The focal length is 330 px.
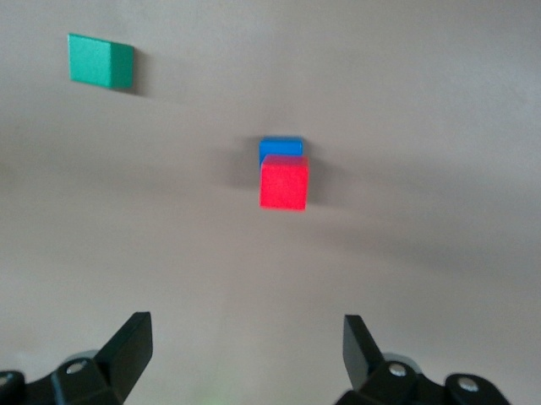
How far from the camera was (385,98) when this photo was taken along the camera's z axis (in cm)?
39.0

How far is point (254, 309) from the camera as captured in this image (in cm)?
51.3

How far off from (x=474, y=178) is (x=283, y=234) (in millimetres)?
258

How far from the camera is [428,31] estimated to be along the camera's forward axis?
14.25 inches

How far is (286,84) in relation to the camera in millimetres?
394

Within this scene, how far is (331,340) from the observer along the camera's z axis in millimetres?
521

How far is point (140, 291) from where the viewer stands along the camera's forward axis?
0.52 meters

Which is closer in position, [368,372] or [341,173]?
[368,372]

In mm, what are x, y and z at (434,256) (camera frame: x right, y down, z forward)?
(227, 74, 455)

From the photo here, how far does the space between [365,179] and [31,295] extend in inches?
22.40

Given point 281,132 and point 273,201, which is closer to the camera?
point 273,201

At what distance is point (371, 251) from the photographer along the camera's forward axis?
461mm

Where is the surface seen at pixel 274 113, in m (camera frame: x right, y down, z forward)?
(0.002, -0.113, 0.407)

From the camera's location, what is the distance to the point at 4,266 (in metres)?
0.53

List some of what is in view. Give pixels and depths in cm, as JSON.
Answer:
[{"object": "red block", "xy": [284, 183], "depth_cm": 33.5}, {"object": "blue cube", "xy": [281, 147], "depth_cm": 37.6}]

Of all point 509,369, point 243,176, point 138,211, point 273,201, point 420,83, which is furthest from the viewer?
point 509,369

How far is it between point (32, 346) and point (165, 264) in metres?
0.33

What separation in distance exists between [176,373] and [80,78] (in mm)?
493
